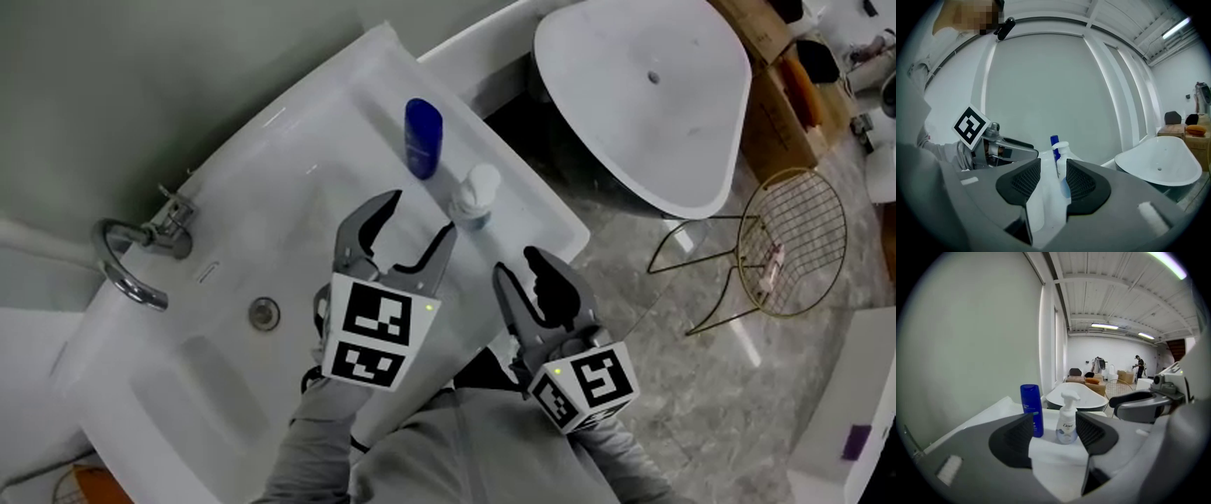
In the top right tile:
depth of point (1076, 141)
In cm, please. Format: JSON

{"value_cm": 67.6}

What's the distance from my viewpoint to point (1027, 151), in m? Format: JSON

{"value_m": 0.152}

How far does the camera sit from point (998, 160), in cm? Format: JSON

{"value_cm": 13.4}

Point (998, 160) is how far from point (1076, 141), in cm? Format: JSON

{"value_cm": 64.6}

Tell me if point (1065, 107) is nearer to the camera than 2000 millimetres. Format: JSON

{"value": true}

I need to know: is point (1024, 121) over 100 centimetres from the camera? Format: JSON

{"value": false}

